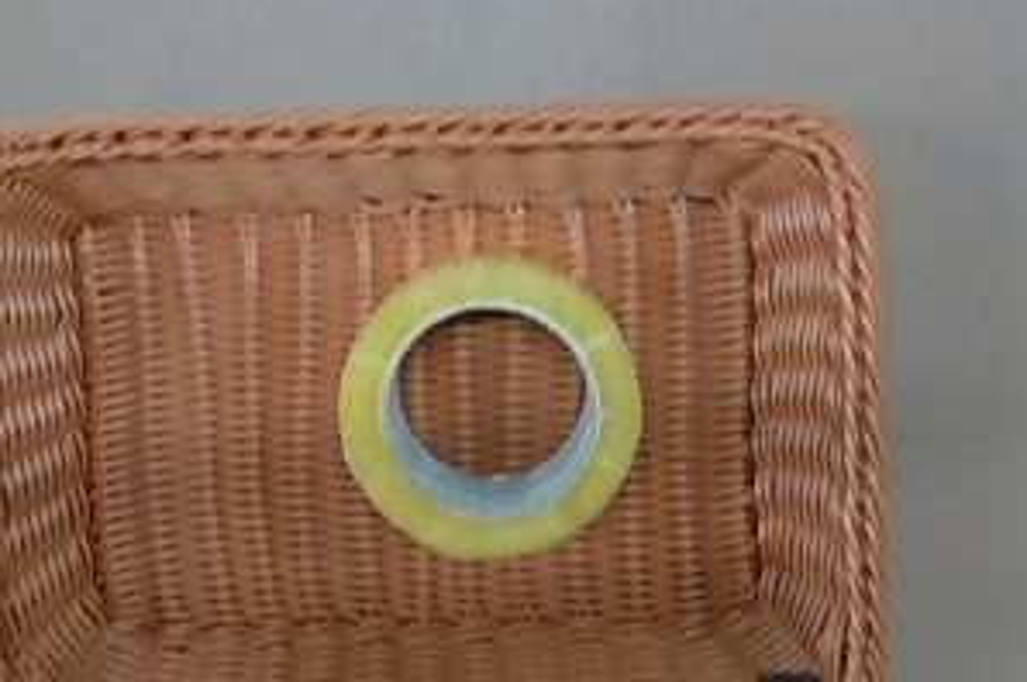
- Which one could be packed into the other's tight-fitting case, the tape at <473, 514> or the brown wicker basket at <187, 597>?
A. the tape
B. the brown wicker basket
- A
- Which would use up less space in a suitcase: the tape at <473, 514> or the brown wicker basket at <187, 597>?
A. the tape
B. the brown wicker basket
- A
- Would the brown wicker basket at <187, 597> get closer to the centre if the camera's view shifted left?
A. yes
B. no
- A
